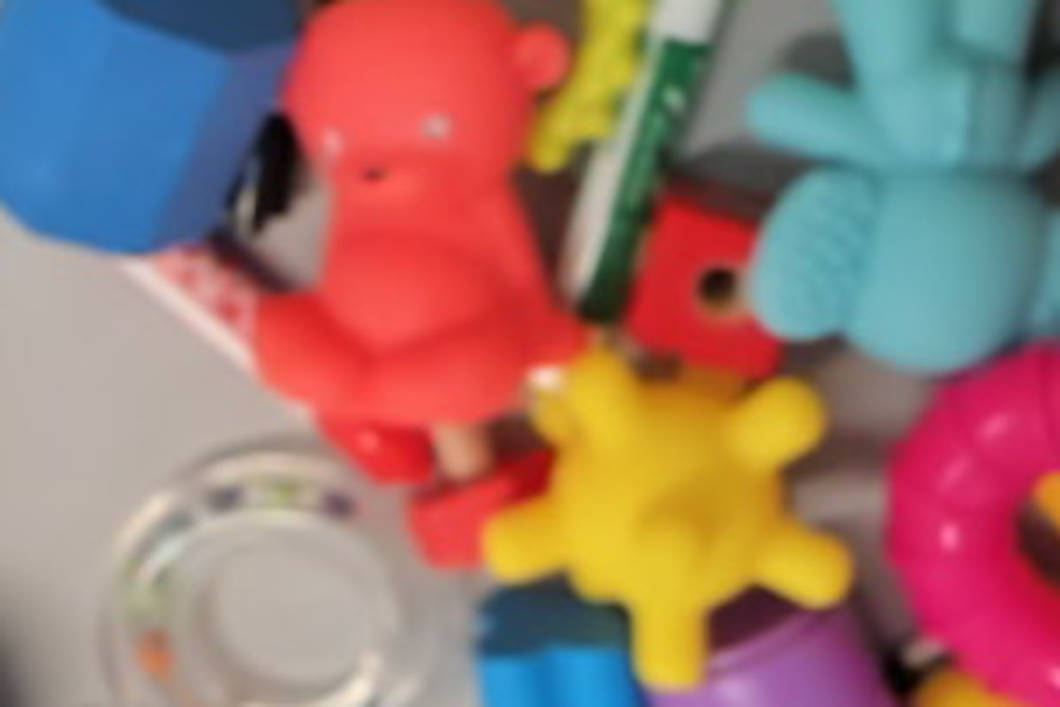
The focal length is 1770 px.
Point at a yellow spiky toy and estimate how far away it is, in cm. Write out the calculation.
Pixel: (662, 516)
Edge pixels: (528, 504), (850, 553)
Size in pixels = √((850 − 528)² + (553 − 504)²) = 326 px
True size ≈ 6.8 cm
Distance from the camera = focal length × true size / size in pixels = 1770 × 6.8 / 326 = 36.9 cm
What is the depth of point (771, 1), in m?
0.371
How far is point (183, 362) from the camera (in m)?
0.401
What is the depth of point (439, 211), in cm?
34.8
